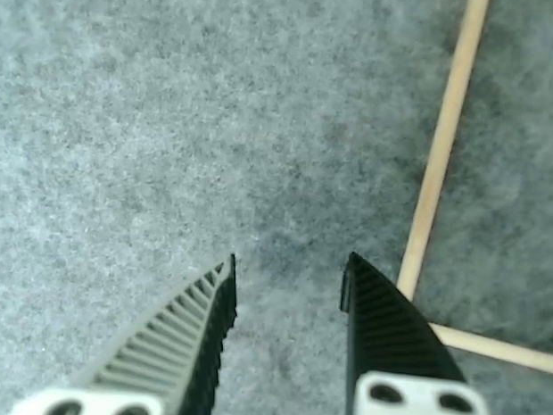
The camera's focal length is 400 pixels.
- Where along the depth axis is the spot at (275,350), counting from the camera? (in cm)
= 13.0
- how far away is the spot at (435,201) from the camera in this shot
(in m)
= 0.116
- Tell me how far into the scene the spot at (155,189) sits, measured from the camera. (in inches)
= 4.8
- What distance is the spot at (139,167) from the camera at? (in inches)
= 4.8
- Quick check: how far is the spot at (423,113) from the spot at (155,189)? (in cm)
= 8.1
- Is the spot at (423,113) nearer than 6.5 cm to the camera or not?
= No.
